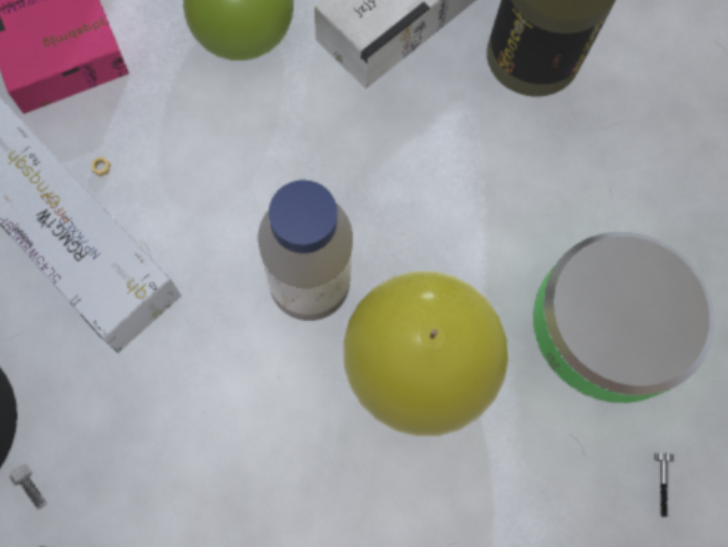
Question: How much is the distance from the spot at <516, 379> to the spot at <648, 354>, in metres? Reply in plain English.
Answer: It's about 0.069m.

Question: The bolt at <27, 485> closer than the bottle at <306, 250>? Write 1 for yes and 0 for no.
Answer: 0

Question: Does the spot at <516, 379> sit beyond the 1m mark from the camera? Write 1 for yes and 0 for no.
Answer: 0

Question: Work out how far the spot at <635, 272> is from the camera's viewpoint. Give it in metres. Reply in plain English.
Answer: It's about 0.456m away.

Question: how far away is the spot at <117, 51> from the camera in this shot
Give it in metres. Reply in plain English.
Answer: 0.491m, roughly.

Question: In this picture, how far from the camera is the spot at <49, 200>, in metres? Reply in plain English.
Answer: 0.457m.

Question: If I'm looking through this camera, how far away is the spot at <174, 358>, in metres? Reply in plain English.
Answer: That's 0.471m.

